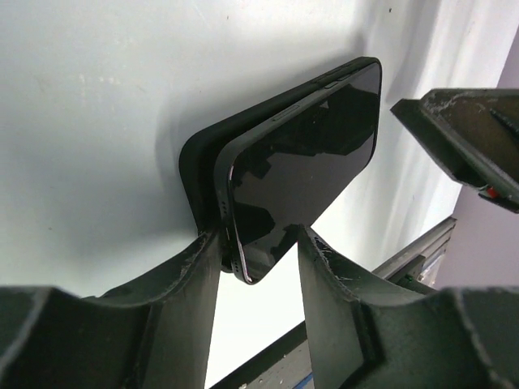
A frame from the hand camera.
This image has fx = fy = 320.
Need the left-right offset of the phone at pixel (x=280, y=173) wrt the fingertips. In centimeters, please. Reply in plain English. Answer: My estimate is 1.0 centimeters right.
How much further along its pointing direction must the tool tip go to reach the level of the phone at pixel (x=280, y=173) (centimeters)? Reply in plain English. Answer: About 1.9 centimeters.
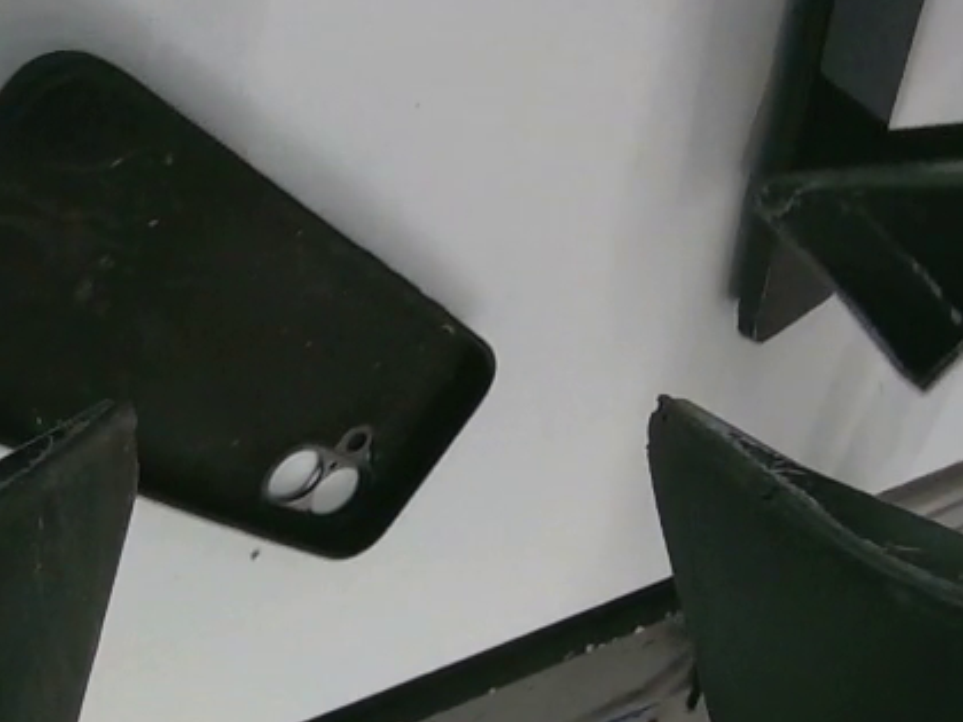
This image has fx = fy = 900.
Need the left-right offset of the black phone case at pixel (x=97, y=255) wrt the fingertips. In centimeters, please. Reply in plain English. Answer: My estimate is 6.0 centimeters left.
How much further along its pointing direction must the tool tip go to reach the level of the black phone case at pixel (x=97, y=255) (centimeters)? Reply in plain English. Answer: About 4.3 centimeters.
